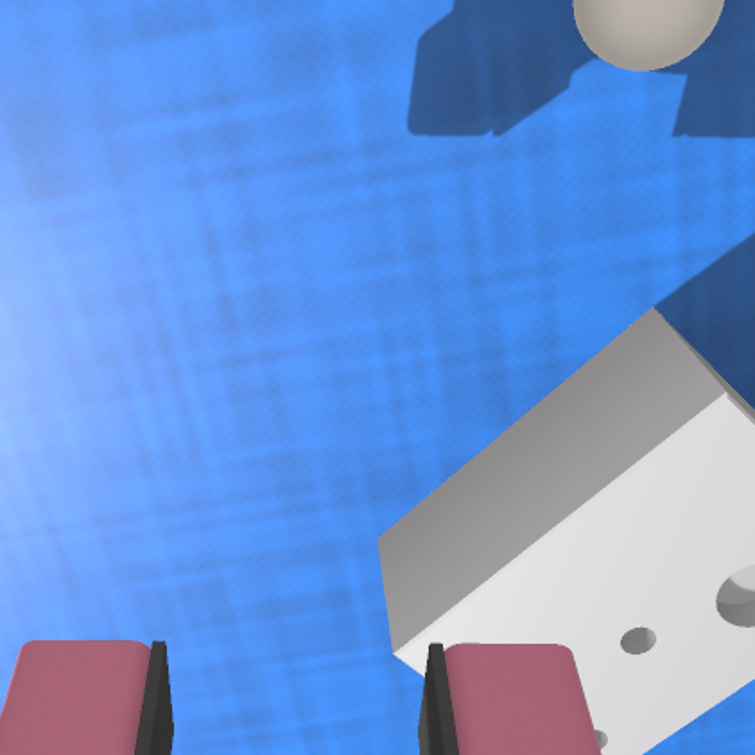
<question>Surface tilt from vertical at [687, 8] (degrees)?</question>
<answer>About 78 deg</answer>
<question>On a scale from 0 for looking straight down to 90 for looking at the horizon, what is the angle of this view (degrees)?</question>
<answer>About 29 deg</answer>
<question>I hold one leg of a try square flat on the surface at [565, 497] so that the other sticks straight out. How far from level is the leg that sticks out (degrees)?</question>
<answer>About 0 deg</answer>
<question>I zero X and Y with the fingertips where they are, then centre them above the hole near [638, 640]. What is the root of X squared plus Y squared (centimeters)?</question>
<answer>About 7 cm</answer>
